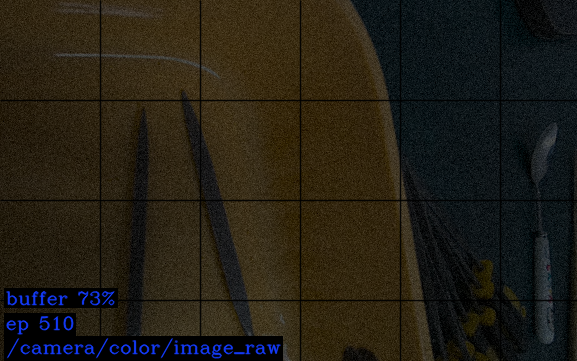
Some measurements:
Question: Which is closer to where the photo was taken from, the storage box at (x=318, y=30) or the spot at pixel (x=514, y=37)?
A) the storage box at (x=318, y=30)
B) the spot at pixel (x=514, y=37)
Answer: A)

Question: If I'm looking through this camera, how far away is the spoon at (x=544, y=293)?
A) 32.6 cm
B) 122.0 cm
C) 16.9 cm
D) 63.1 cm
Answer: A)

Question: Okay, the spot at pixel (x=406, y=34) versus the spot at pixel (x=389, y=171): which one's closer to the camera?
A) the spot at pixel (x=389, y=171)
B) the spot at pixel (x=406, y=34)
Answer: A)

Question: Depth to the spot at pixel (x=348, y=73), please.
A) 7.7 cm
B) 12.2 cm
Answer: B)

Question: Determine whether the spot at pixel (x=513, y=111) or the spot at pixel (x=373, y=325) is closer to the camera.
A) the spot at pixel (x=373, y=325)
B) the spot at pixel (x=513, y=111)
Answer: A)

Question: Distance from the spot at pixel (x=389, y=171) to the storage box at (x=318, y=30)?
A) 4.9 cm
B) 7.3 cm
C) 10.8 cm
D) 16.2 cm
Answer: A)

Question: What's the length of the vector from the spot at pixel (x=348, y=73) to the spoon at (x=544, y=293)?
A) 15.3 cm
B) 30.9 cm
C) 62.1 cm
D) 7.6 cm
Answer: B)

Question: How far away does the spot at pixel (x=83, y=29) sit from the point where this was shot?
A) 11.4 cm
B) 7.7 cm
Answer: A)

